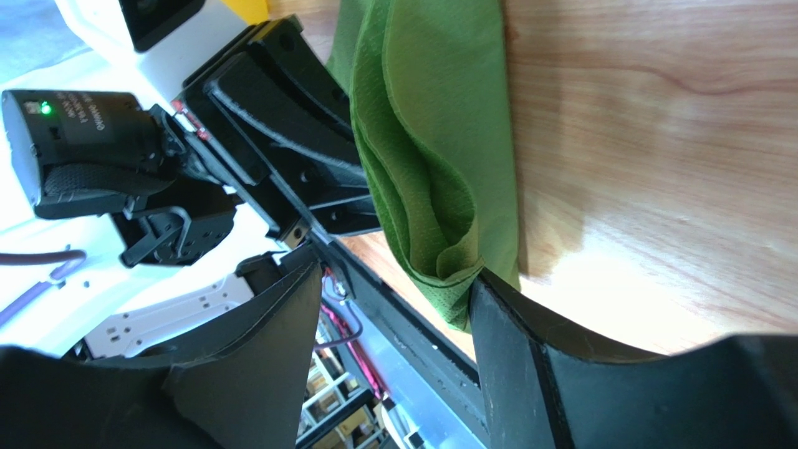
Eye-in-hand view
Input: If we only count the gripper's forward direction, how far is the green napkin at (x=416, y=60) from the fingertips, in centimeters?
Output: Approximately 3.6 cm.
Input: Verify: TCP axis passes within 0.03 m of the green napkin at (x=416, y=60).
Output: No.
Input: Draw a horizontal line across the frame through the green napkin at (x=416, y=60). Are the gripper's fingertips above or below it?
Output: Below.
